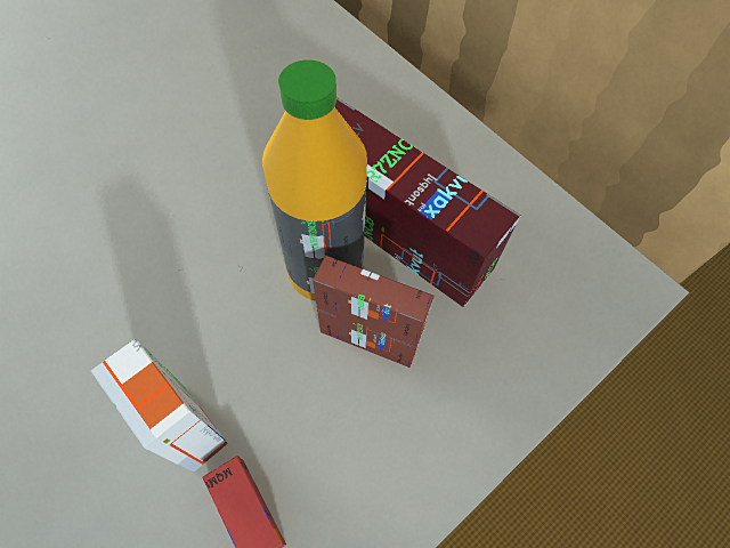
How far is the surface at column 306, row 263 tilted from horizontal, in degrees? Roughly 90°.
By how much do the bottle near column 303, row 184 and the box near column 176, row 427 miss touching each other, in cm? Roughly 12 centimetres.
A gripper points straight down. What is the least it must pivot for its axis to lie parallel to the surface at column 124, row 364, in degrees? Roughly 90°.
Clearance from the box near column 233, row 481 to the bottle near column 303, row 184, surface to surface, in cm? Roughly 14 centimetres.
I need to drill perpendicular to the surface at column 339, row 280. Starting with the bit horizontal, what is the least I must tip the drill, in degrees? Roughly 90°.
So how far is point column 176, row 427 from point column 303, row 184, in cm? Roughly 16 centimetres.
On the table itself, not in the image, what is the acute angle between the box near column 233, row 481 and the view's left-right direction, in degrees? Roughly 58°.
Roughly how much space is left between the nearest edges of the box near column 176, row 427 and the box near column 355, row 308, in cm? Roughly 11 centimetres.
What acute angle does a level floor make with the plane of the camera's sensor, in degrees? Roughly 27°.
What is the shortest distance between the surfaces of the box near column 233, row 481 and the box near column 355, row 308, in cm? Roughly 11 centimetres.
